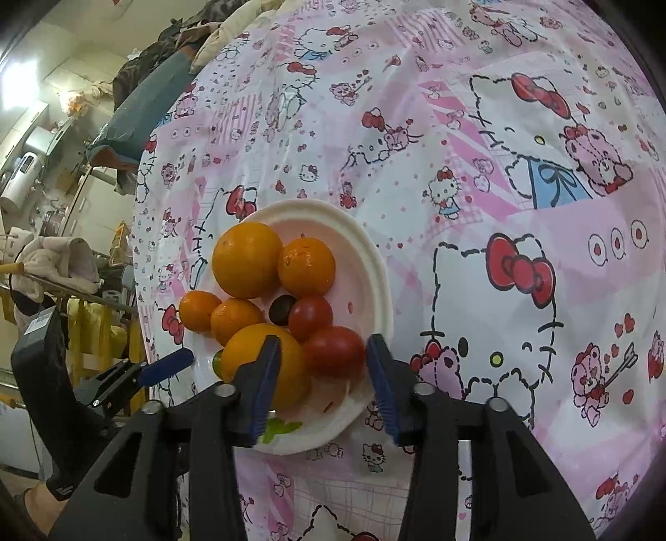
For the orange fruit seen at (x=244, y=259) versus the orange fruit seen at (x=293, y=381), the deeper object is the orange fruit seen at (x=244, y=259).
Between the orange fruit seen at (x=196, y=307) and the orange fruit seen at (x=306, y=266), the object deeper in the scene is the orange fruit seen at (x=196, y=307).
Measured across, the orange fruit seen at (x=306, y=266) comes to 40 millimetres.
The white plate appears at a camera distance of 170 millimetres.
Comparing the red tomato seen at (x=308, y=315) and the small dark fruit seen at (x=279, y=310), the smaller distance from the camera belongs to the red tomato.
